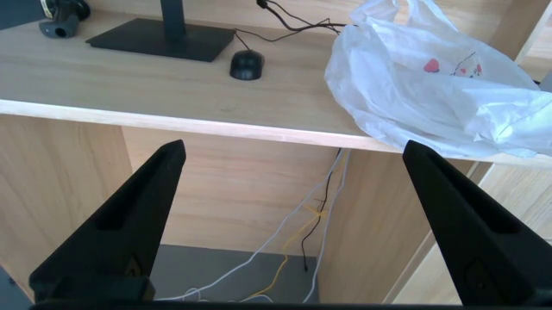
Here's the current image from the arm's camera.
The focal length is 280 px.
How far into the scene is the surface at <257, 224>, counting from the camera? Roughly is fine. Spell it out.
one thousand ninety-nine millimetres
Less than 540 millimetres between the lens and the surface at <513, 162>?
yes
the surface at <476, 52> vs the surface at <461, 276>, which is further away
the surface at <476, 52>
